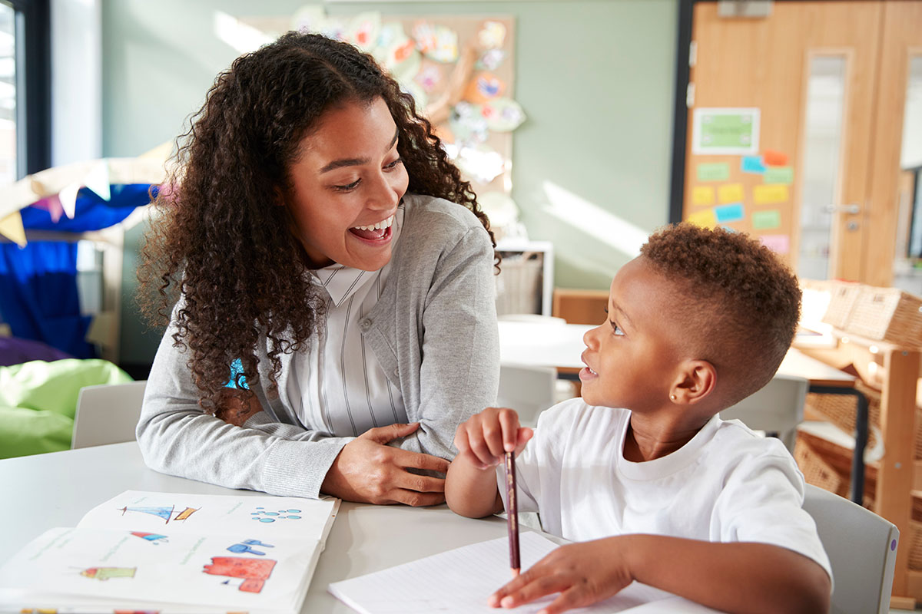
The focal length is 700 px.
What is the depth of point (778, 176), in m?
3.98
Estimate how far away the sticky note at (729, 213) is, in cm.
406.6
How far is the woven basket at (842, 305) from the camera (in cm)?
243.9
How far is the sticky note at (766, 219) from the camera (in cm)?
401.6
